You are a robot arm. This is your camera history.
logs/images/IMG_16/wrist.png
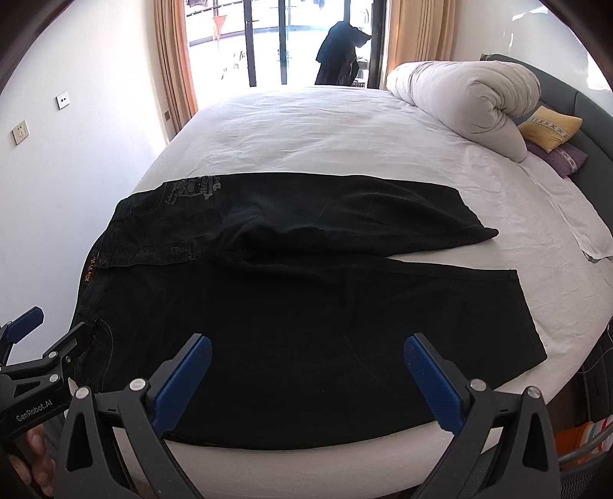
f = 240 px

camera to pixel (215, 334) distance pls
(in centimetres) 23.8 centimeters
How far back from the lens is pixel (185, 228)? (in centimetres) 32.5 centimeters
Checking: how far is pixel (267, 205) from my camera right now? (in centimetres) 35.8 centimeters
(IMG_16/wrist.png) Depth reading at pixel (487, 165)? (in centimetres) 62.0 centimeters
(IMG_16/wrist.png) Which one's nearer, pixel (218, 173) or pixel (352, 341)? Pixel (352, 341)
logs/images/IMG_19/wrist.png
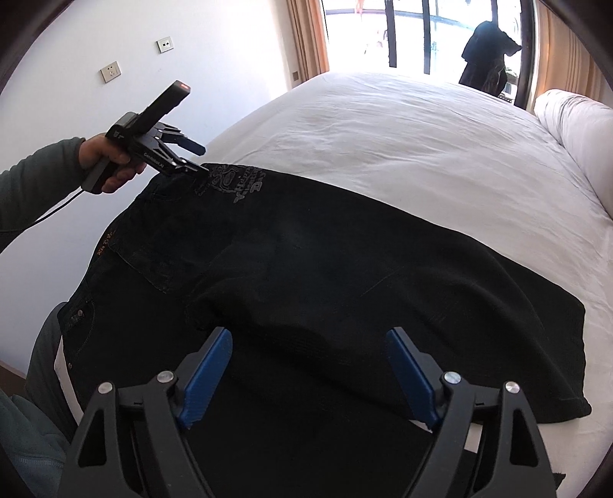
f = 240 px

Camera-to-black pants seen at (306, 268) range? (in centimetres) 22.6 centimeters
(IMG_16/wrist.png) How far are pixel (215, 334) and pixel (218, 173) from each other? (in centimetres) 38.9 centimeters
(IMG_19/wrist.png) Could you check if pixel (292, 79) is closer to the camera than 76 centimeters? No
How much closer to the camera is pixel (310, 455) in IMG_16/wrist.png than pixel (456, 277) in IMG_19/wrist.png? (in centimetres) 3.6 centimeters
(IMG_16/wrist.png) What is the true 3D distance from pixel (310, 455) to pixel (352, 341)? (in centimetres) 13.2 centimeters
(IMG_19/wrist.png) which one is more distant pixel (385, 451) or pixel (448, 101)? Pixel (448, 101)
